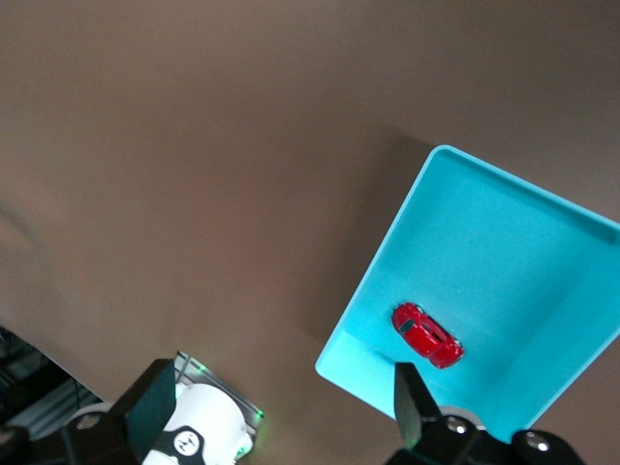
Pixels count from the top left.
Between the box at <542, 243> and the spot at pixel <191, 233>, which is further from where the shot was taken?
the spot at pixel <191, 233>
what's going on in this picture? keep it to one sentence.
a small red toy car sits inside a bright blue plastic tray on a brown surface, with black gripper fingers and a white object with a black patch along the bottom edge.
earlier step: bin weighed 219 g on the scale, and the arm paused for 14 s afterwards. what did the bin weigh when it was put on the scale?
219 g
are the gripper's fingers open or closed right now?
open
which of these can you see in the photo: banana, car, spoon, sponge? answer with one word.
car
